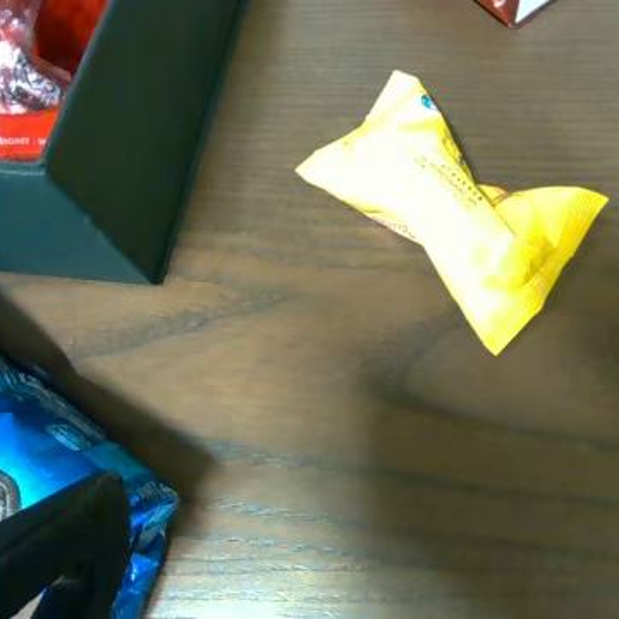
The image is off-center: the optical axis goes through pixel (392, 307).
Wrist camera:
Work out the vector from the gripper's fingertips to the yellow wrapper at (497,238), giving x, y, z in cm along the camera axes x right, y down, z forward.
[3.5, -5.8, 9.1]
